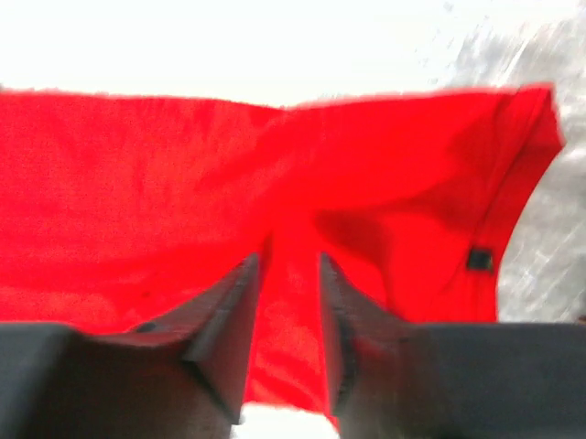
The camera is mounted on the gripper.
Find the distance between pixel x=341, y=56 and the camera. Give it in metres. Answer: Somewhere near 0.214 m.
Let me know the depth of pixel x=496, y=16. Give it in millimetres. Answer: That's 200 mm.
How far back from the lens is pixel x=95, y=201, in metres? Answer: Approximately 0.251 m.
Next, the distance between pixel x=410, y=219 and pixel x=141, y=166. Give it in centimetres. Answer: 18.2 cm or so.
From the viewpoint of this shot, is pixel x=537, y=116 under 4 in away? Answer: no
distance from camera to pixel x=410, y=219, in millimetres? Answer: That's 231 mm.
